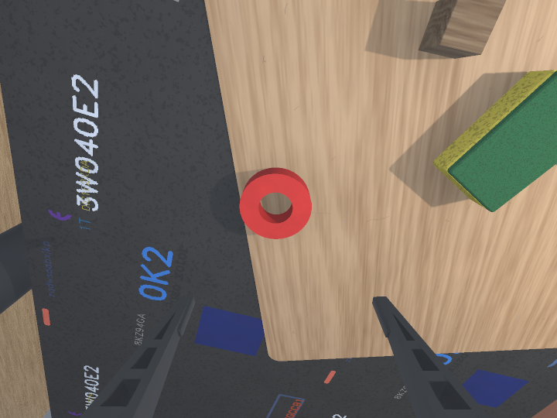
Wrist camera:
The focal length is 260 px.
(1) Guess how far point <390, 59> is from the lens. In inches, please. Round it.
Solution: 8 inches
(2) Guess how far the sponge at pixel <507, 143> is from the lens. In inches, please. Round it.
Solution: 8 inches
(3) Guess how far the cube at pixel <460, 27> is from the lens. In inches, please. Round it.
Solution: 7 inches
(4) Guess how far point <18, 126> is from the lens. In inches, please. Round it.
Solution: 9 inches
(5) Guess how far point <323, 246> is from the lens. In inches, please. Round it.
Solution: 11 inches
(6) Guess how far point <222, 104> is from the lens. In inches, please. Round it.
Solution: 9 inches
